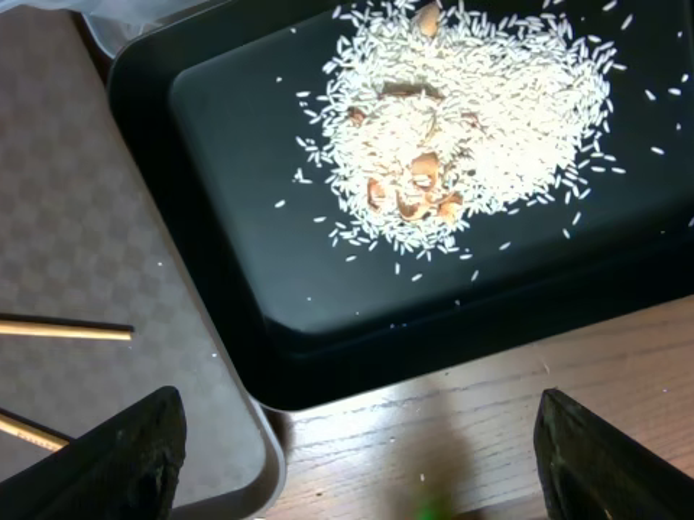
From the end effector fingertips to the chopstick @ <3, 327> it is 27.5 cm.
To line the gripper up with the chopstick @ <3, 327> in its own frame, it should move 20.9 cm left and 8.1 cm down.
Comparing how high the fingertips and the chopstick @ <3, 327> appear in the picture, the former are lower.
